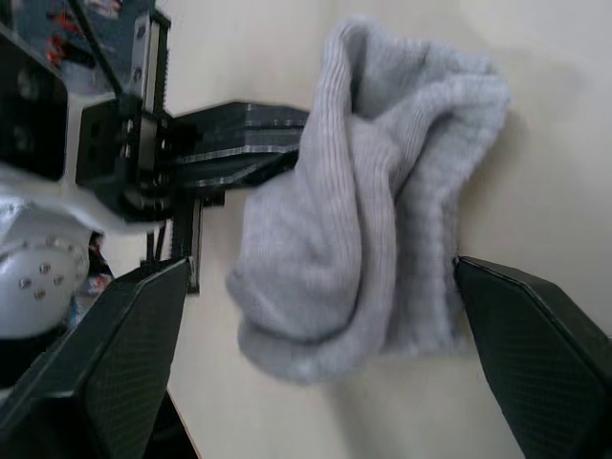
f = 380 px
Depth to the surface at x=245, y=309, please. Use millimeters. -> 108 millimeters
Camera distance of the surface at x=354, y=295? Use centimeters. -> 8.7 centimeters
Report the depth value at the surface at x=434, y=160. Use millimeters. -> 98 millimeters
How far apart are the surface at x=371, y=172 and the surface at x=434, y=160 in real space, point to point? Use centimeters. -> 2.1 centimeters
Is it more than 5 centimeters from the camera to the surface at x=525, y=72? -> Yes
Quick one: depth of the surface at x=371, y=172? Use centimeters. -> 8.9 centimeters
